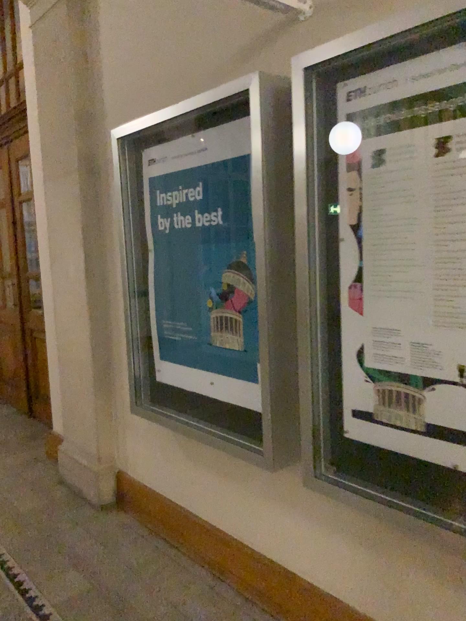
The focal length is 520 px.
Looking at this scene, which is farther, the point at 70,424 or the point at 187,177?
the point at 70,424

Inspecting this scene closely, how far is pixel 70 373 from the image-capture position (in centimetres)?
350

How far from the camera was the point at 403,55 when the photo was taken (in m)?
1.50

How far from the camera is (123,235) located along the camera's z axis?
2.75 m

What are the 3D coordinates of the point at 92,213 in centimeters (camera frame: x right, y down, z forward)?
(-86, -56, 320)

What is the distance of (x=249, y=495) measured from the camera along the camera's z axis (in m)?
2.36

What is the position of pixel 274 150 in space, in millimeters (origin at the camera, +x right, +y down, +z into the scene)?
(160, -579, 1956)

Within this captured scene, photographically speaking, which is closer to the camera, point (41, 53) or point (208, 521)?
point (208, 521)

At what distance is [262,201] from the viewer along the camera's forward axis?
6.56ft

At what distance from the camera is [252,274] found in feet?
6.84

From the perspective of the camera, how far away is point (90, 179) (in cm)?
320

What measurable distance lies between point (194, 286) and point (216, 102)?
0.81m

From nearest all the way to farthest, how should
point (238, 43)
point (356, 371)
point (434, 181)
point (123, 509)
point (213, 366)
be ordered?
point (434, 181)
point (356, 371)
point (238, 43)
point (213, 366)
point (123, 509)

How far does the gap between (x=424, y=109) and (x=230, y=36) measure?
1026 millimetres

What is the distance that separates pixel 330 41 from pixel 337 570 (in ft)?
6.28

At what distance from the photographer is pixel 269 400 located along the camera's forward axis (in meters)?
2.02

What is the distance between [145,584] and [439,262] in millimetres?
2016

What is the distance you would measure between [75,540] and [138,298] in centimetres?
139

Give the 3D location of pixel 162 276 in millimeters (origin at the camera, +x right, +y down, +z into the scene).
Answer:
(-345, -135, 2574)

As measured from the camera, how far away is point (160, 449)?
2930mm

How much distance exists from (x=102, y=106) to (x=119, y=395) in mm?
1716

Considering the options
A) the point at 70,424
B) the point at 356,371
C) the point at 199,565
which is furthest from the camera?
the point at 70,424

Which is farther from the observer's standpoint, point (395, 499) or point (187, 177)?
point (187, 177)
